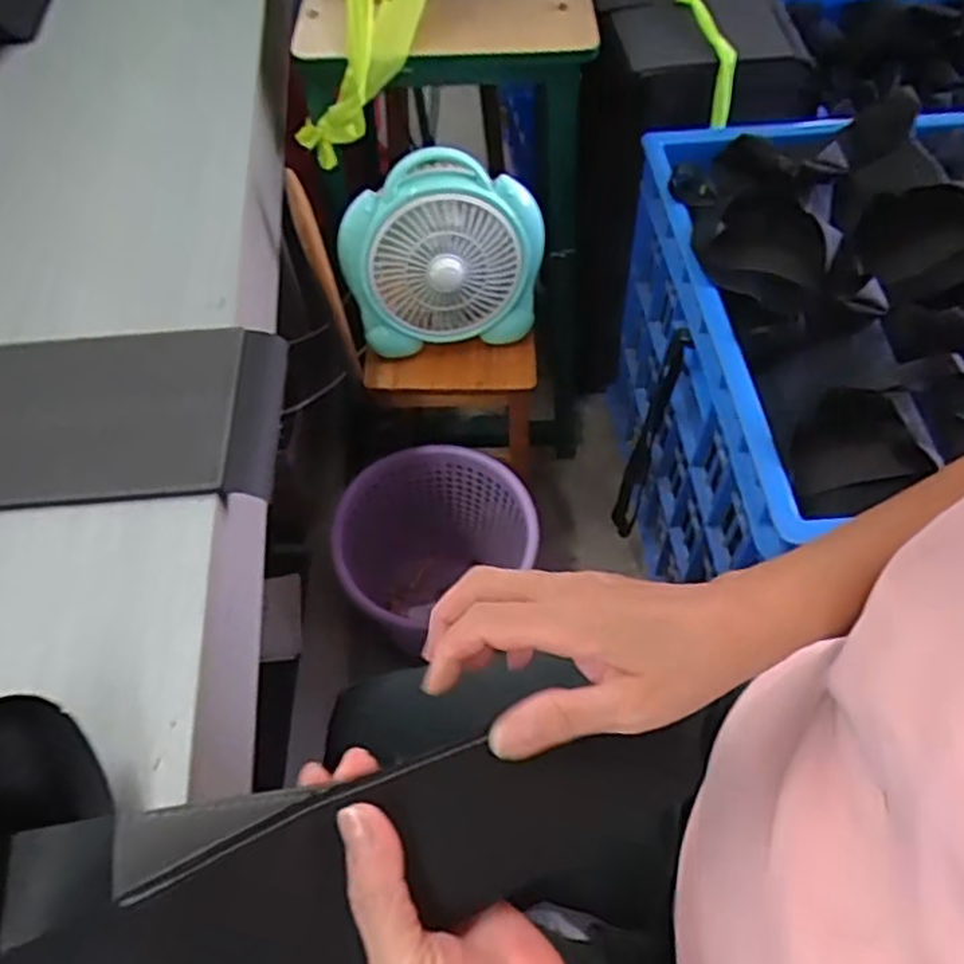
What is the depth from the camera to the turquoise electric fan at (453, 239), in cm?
95.4
